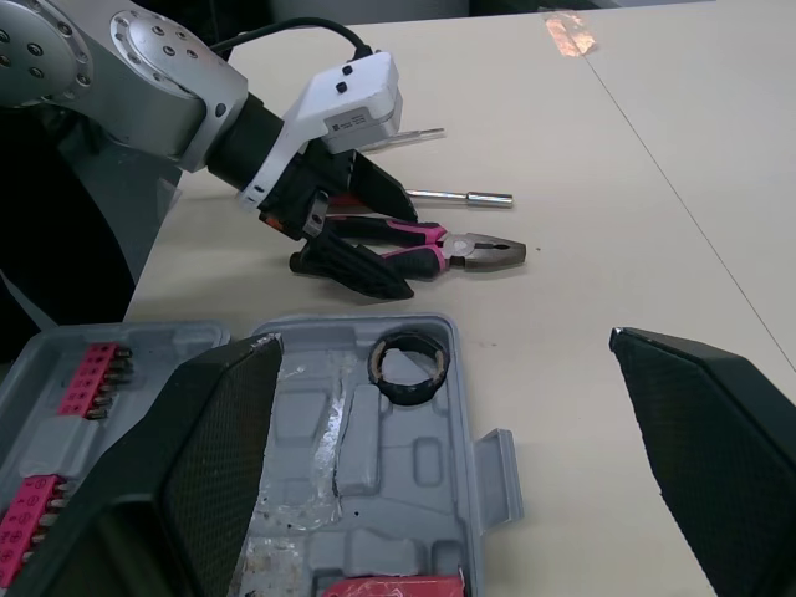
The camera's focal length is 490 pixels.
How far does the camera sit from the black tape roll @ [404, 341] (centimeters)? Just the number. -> 27.9
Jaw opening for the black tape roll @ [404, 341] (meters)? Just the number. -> 0.044
